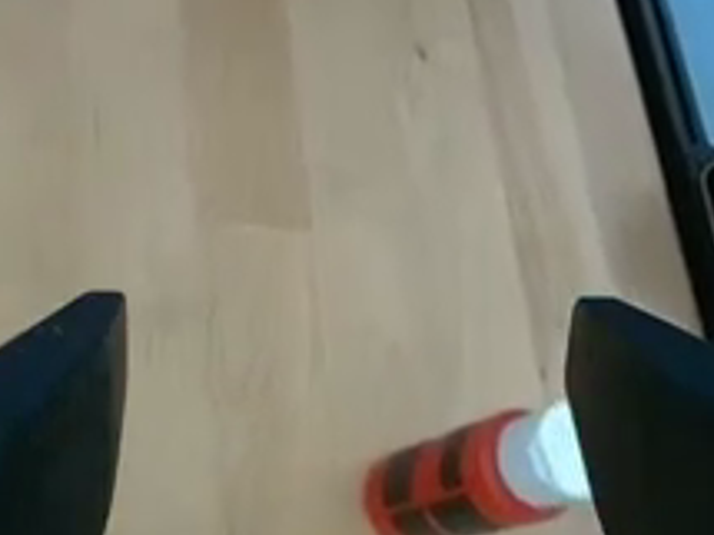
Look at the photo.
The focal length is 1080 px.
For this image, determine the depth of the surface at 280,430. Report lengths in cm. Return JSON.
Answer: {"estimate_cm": 38}
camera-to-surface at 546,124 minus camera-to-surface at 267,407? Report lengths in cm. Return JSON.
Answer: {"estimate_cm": 11}
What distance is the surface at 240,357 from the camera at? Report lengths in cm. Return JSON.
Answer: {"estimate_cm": 39}
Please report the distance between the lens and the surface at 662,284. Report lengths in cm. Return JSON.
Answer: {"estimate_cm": 50}
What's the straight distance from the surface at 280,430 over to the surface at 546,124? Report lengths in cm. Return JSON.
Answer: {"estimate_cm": 20}
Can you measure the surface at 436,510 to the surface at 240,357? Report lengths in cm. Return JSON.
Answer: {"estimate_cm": 9}
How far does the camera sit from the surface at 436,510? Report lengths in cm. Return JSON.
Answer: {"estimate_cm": 36}
